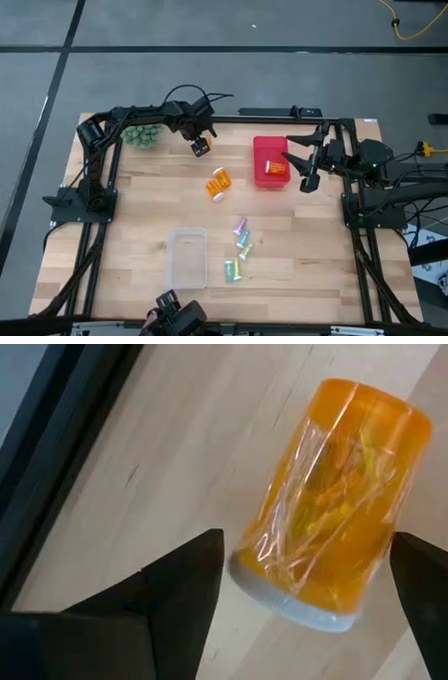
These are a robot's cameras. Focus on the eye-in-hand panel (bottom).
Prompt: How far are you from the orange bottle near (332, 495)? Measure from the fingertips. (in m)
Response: 0.021m.

